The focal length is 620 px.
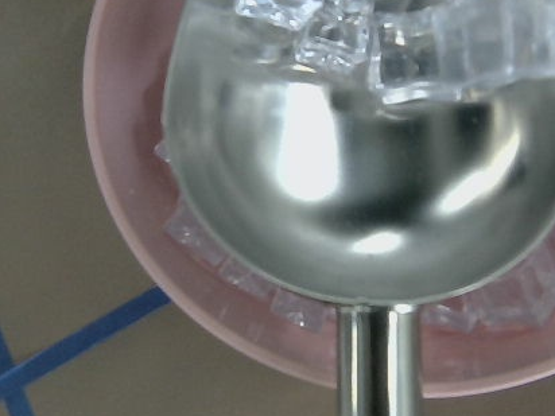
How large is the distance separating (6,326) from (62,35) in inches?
5.59

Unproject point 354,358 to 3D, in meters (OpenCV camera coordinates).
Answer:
(0.016, 0.031, 0.128)

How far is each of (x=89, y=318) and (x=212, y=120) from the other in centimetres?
16.5

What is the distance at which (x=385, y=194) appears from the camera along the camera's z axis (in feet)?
0.481

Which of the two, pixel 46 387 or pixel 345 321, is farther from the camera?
pixel 46 387

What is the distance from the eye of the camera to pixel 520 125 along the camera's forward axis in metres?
0.145

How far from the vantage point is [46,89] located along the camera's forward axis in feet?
1.023

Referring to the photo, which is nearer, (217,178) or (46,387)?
(217,178)

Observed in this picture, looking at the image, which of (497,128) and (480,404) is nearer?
(497,128)

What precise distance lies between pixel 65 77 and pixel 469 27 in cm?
22.3

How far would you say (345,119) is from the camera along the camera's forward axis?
0.148 meters

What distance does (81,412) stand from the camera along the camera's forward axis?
27.6 centimetres

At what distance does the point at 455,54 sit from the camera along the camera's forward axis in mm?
146

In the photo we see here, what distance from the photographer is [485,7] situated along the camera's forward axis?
149mm

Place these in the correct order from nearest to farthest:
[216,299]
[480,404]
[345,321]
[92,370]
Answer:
1. [345,321]
2. [216,299]
3. [480,404]
4. [92,370]

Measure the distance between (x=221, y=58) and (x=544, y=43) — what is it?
0.079 m

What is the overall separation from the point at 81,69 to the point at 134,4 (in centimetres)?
10.4

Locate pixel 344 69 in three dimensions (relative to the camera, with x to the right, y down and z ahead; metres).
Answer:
(0.016, -0.033, 0.148)

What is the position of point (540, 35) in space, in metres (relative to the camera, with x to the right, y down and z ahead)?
(0.064, -0.042, 0.147)

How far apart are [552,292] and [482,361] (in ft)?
0.116

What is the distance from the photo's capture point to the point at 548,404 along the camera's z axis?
0.239 metres

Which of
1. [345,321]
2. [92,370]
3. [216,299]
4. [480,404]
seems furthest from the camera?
[92,370]

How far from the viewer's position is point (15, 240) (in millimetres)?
298
